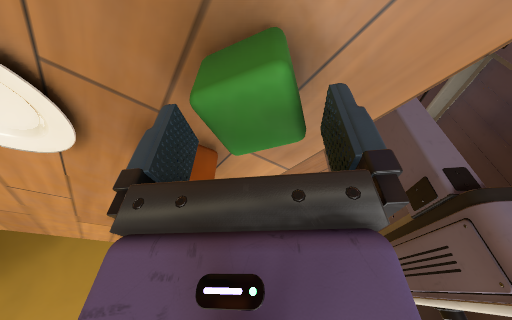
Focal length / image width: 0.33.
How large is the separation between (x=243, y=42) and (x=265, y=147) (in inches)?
2.81

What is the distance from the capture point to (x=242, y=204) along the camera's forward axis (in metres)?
0.064

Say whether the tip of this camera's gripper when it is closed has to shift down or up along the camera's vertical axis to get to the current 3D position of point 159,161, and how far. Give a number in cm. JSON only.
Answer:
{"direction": "down", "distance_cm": 3.1}

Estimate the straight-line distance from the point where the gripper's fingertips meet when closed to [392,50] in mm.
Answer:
112

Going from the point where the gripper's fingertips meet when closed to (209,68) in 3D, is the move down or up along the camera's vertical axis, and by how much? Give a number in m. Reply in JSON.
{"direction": "up", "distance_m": 0.028}

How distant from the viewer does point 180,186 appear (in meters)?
0.073

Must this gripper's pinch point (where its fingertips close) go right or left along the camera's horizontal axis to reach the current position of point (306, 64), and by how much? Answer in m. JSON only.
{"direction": "right", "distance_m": 0.041}

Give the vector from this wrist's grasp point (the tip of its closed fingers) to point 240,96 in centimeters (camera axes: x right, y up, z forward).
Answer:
(-0.7, 0.5, -2.6)

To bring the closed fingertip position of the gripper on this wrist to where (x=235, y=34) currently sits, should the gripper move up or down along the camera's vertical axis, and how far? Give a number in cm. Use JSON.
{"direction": "up", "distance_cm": 5.6}

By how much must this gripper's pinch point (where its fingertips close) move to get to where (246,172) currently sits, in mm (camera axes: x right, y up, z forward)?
(-12, -49, 149)

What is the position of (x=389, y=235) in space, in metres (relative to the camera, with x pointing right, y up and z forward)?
(0.351, -0.199, 0.481)

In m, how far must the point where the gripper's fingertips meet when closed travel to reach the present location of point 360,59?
0.093

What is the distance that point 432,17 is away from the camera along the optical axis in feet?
0.381

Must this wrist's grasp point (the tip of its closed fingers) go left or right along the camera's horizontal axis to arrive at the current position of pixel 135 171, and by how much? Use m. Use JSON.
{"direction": "left", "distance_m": 0.056}

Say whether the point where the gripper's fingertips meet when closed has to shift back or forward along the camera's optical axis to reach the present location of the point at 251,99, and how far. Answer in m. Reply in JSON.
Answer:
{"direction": "back", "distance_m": 0.025}

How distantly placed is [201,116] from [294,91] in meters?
0.058

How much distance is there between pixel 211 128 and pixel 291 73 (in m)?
0.061

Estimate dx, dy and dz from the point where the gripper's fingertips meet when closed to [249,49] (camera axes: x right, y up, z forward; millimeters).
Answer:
(-2, 36, -18)

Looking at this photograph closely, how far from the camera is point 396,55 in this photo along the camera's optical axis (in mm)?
135

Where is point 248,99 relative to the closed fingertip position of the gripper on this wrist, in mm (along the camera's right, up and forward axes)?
(-2, 4, -25)
